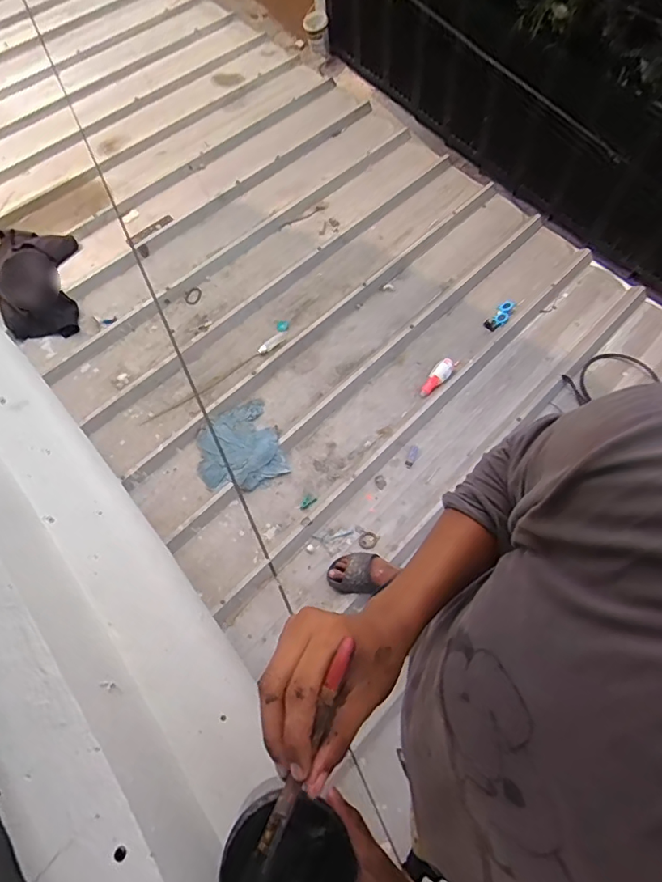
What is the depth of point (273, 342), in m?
1.779
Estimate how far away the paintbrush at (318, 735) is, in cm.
29.5
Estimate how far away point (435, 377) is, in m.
1.726
